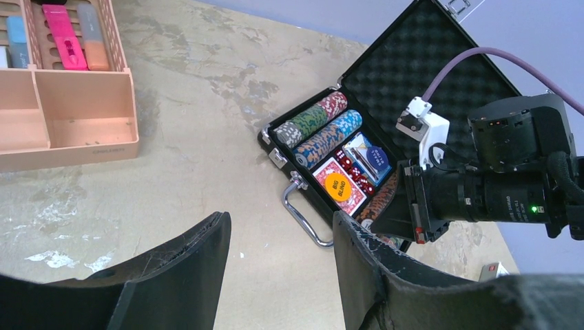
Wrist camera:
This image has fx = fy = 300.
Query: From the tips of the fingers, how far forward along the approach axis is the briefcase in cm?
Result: Roughly 28.0 cm.
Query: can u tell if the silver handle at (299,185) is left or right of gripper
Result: Right.
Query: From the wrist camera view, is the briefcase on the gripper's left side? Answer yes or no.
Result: No.
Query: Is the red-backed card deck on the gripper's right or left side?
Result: Right.
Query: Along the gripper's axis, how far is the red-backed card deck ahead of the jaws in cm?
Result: Roughly 24.6 cm.
